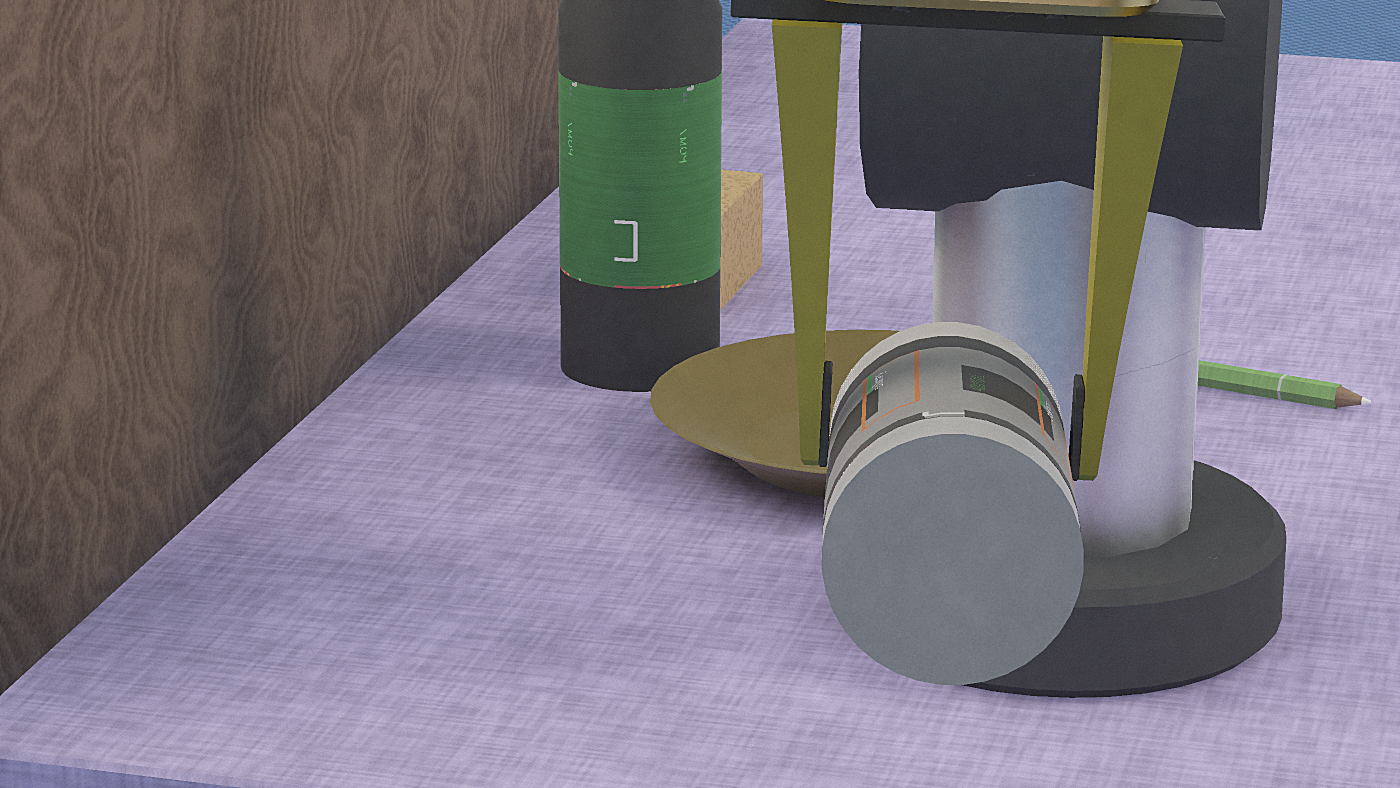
Between the surface at (711, 94) and the surface at (880, 597), the nearer to the camera turns out to be the surface at (880, 597).
The surface at (1203, 457) sits 135.5 centimeters from the camera.
Given the surface at (823, 43) and the surface at (1166, 786), the farther one from the lens is the surface at (1166, 786).
Looking through the camera, the bottle near (950, 506) is about 81.6 centimeters away.
